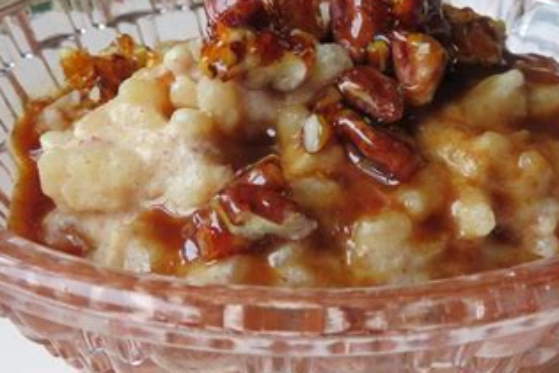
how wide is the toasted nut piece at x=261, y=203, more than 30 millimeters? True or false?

False

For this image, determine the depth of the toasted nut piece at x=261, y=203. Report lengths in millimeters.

~271 millimeters

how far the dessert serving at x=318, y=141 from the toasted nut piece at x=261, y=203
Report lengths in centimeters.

~1.7 centimeters

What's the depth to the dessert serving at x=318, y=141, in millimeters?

~282 millimeters

